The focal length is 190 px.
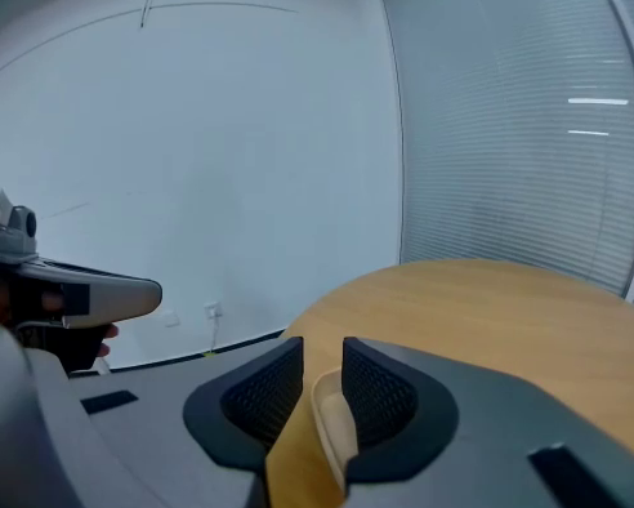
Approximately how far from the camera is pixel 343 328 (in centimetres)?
33.9

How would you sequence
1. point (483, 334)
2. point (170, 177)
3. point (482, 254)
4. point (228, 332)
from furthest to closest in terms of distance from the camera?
point (228, 332), point (170, 177), point (482, 254), point (483, 334)

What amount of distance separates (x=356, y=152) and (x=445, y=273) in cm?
87.8

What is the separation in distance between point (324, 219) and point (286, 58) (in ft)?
3.00

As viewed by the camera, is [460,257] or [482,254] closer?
[482,254]

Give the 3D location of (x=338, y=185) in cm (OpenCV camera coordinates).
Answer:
(12.0, -39.4, 106.2)

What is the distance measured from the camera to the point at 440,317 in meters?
0.33

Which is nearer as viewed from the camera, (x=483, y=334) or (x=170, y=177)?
(x=483, y=334)

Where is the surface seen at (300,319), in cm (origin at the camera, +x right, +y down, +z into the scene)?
(-3.1, 12.5, 36.7)

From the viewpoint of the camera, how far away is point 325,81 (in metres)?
0.84

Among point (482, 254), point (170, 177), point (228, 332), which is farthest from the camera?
point (228, 332)

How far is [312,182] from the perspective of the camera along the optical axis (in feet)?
3.27

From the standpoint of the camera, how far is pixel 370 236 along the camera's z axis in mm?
1238

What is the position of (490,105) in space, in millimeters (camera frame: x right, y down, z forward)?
(638, -539, 440)

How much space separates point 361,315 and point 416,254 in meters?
0.76

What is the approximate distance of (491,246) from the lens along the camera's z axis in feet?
1.99

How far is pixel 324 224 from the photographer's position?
1.10 m

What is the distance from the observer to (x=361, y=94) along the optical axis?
0.94 metres

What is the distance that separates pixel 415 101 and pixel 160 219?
1334mm

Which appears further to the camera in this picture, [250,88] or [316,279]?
[316,279]

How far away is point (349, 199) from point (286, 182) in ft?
1.29

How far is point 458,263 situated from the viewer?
1.696 ft

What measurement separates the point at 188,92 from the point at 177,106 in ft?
0.28
